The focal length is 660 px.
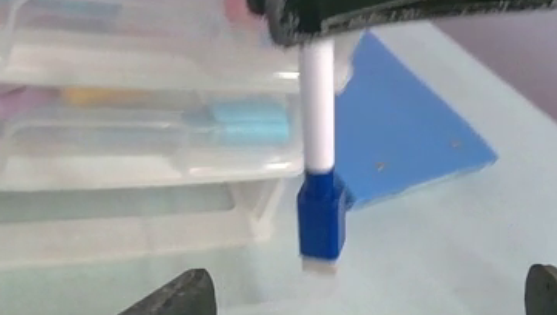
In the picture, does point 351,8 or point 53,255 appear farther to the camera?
point 53,255

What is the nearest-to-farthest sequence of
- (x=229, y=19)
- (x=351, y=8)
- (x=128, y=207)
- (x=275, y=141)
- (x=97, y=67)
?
(x=351, y=8), (x=97, y=67), (x=229, y=19), (x=275, y=141), (x=128, y=207)

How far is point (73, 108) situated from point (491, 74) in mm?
482

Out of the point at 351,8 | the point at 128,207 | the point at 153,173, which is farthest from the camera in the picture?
the point at 128,207

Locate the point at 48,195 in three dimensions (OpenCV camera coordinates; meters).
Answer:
(-0.130, 0.023, 0.405)

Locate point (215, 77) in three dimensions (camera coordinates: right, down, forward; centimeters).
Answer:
(-2.7, -3.5, 31.1)

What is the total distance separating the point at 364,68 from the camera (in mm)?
584

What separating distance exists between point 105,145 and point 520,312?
30.7cm

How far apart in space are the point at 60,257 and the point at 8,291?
32 mm

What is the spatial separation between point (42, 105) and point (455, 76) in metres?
0.443

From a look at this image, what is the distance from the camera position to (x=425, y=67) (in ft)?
2.114

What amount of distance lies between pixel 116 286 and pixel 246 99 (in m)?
0.127

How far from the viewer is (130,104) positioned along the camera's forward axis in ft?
1.070

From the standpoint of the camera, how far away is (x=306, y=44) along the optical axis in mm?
168

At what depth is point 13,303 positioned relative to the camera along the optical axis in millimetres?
352

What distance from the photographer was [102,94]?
320 mm

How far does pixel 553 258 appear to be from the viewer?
50.6 cm

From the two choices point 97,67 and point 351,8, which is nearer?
point 351,8

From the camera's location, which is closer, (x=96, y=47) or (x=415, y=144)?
(x=96, y=47)

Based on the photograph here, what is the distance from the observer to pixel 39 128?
1.044 ft

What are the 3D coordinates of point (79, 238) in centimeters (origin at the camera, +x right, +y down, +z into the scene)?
(-10.9, 4.6, 38.8)

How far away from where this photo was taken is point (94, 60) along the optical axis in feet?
0.942

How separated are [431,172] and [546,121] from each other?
0.223 metres
